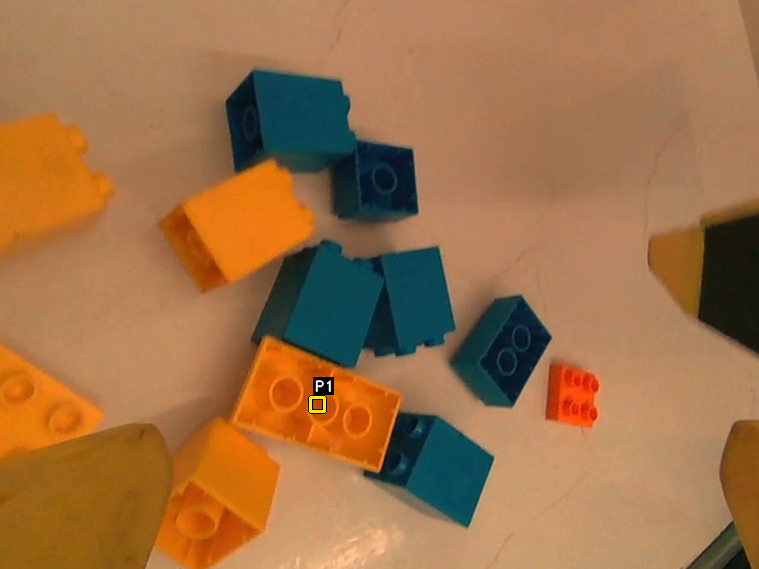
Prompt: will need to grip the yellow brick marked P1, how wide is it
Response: Roughly 0.031 m

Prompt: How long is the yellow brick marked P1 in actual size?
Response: Roughly 0.062 m

